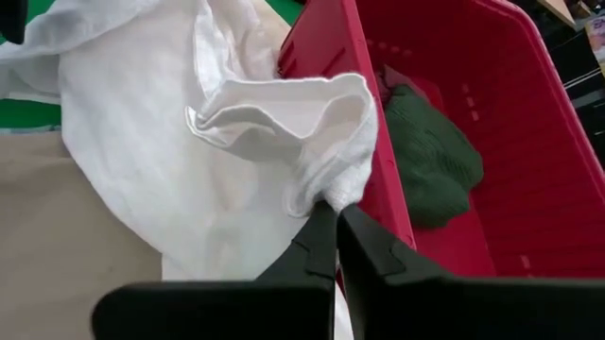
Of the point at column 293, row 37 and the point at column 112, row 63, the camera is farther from the point at column 293, row 37.
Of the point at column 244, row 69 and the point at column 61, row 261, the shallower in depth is the point at column 61, row 261.
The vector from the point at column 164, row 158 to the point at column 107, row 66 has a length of 11.7 centimeters.
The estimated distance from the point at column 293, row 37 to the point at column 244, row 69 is 9.3 centimeters.
